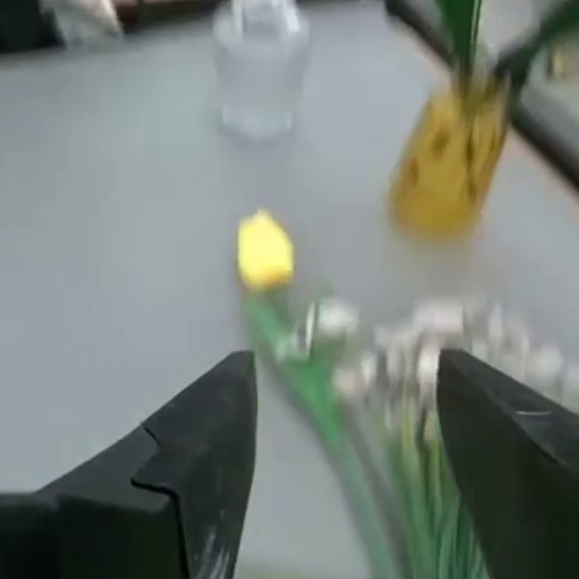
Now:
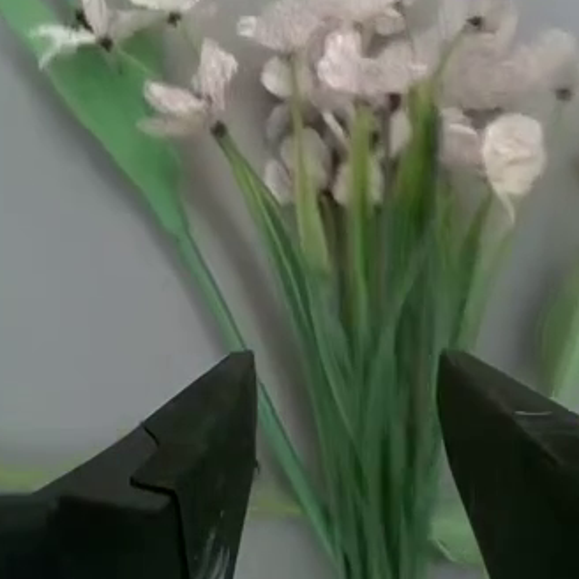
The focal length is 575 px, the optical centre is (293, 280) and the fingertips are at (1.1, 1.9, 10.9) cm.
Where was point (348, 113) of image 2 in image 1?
[432, 383]
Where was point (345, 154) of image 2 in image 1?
[430, 407]
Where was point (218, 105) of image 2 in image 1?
[365, 387]
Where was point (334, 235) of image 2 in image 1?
[423, 462]
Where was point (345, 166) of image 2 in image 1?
[430, 414]
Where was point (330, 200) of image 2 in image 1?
[421, 441]
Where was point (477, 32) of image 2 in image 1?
[508, 349]
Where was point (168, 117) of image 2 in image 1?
[340, 394]
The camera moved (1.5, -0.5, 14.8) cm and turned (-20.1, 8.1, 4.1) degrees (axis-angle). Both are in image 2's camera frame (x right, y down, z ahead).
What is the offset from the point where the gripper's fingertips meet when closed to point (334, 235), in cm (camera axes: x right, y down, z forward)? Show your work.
In image 1: (423, 462)
Lens distortion: small, but there's too little parallax to triangulate reliably
Depth by eye ≈ 17.4 cm
Right of the camera = (x - centre x) × depth / focal length = (334 - 293) × 17.4 / 575 = 1.2 cm
Down from the camera = (y - centre y) × depth / focal length = (235 - 280) × 17.4 / 575 = -1.4 cm
From the fingertips = (right, down, depth) - fingertips = (1.2, -1.4, 17.4) - (1.1, 1.9, 10.9) = (0.1, -3.3, 6.5) cm
Between the fingers? no
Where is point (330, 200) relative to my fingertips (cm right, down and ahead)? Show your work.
In image 1: (421, 441)
Lens distortion: small
Corrected for the turn = (421, 441) rotated by (20.1, -8.1, -4.1) degrees = (338, 228)
Parallax in y = 228 - 200 = 28 px
Pixels from centre = 228 - 280 = -52 px
Depth = (focal length × move down - pixels from centre × move ahead) / parallax = (575 × (-0.5) - (-52) × 14.8) / 28 = (-287.5 - (-769.6)) / 28 = 482.1 / 28 = 17.2 cm
Right of the camera = (x - centre x) × depth / focal length = (330 - 293) × 17.2 / 575 = 1.1 cm
Down from the camera = (y - centre y) × depth / focal length = (200 - 280) × 17.2 / 575 = -2.4 cm
From the fingertips = (right, down, depth) - fingertips = (1.1, -2.4, 17.2) - (1.1, 1.9, 10.9) = (0.0, -4.3, 6.3) cm
Between the fingers? no
